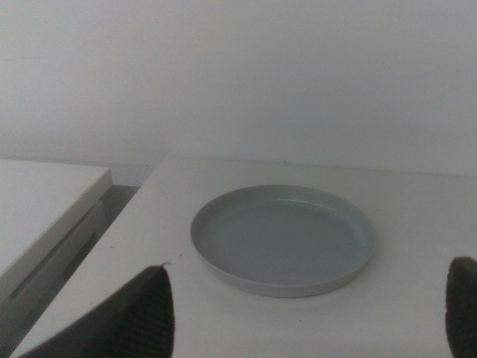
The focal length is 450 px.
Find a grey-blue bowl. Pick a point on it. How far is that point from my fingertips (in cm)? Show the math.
Where the fingertips would meet: pixel (309, 296), depth: about 11.9 cm
Grey-blue bowl: pixel (281, 239), depth: about 46.1 cm
Forward = object depth - fingertip depth = 46.1 - 11.9 = 34.2 cm
Right of the fingertips: about -1.7 cm
Down from the fingertips: about 3.0 cm
Straight-line distance = sqrt(forward^2 + right^2 + down^2) = sqrt(34.2^2 + (-1.7)^2 + 3.0^2) = 34.4 cm
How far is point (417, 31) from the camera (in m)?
0.554
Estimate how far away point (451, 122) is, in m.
0.604
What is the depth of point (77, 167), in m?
0.591
